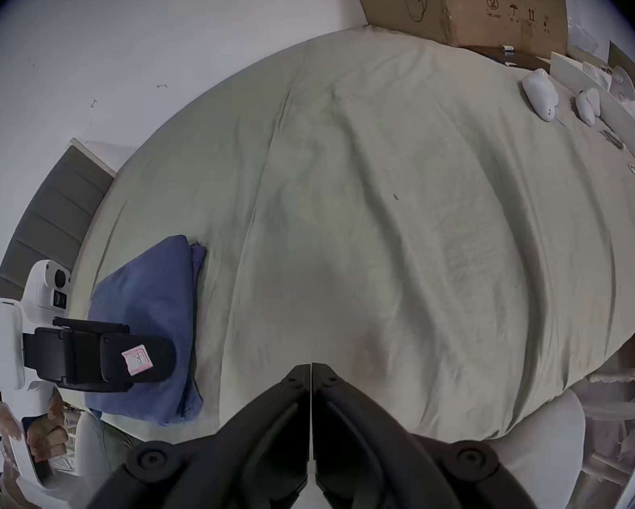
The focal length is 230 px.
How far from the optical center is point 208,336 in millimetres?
173

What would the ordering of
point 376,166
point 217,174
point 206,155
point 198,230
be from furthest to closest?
point 206,155
point 217,174
point 198,230
point 376,166

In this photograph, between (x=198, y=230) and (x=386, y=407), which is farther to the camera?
(x=198, y=230)

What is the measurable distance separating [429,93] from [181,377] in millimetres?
416

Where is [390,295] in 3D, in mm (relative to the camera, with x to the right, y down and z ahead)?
(47, 25, 138)

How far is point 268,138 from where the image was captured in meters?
0.28

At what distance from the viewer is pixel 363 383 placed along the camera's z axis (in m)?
0.12

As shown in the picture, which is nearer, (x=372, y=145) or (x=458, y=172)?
(x=458, y=172)

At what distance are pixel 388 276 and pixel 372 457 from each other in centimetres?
11.3

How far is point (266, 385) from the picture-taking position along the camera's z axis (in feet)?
0.45

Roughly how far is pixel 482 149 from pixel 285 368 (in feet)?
0.82

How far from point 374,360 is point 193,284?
0.18m

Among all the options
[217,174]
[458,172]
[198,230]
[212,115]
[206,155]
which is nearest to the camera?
[458,172]

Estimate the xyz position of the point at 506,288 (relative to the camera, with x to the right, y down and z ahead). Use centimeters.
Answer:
(11.9, 1.9, 11.0)

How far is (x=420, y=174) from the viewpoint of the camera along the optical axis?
171 mm

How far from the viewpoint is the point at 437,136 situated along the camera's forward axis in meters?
0.19

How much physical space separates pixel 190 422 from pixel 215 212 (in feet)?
0.73

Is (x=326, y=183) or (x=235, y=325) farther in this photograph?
(x=326, y=183)

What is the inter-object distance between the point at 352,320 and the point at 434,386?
0.07m

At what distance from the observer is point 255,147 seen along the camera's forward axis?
0.28 metres

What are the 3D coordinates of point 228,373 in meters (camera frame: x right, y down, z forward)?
(-0.069, 0.092, 0.151)

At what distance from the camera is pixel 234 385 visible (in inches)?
5.70

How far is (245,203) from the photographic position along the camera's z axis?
229 mm
